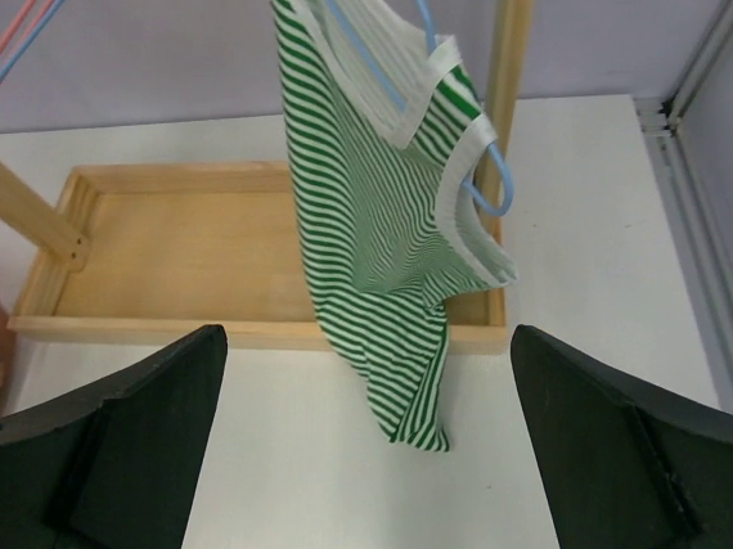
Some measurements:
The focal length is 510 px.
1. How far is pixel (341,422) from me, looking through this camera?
About 0.544 metres
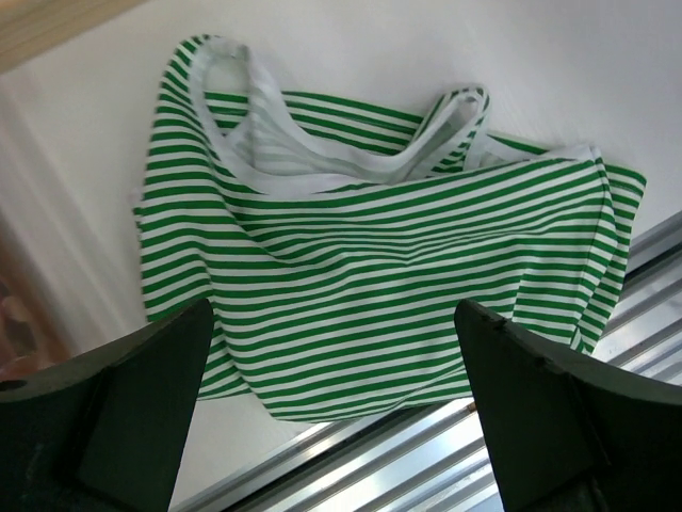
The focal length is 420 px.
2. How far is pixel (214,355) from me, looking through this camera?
About 0.291 metres
